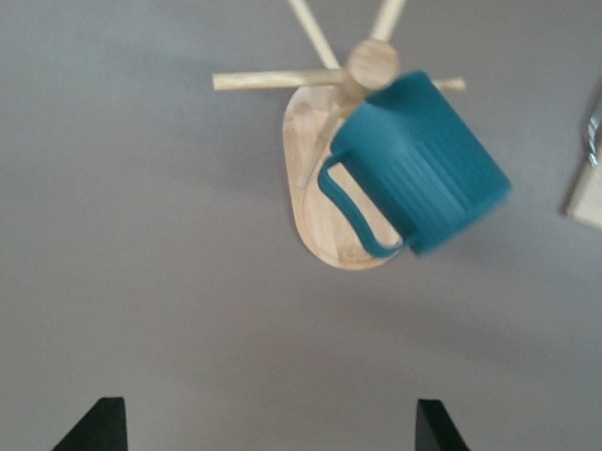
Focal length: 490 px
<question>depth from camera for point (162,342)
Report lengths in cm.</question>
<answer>58.3 cm.</answer>
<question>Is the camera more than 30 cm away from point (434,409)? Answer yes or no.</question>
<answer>no</answer>
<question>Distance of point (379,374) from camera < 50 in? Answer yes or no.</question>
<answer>yes</answer>
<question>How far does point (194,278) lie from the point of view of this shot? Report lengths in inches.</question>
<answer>It's about 22.4 in away.</answer>
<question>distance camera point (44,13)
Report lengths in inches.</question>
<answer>20.4 in.</answer>
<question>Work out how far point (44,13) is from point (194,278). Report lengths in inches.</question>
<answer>Roughly 12.7 in in a straight line.</answer>
